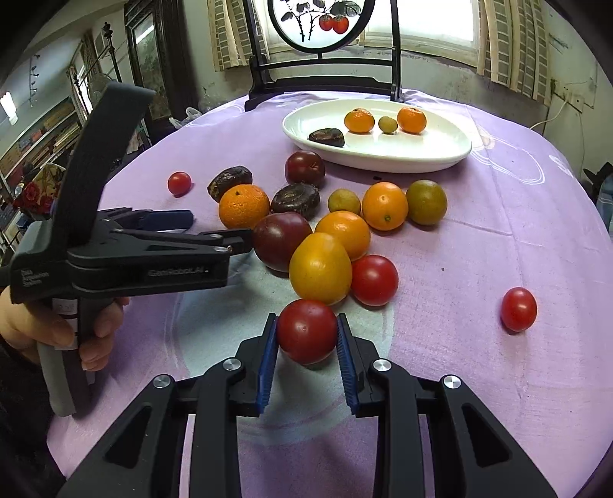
Could you estimate how far the surface at column 186, row 82 is from the camera? I need it in centimeters.
108.0
Please report the distance between the lens and the surface at column 162, row 372. I need it in centimeters.
12.3
What's the distance from my viewpoint to the surface at column 313, row 326? I need it in centimeters.
10.3
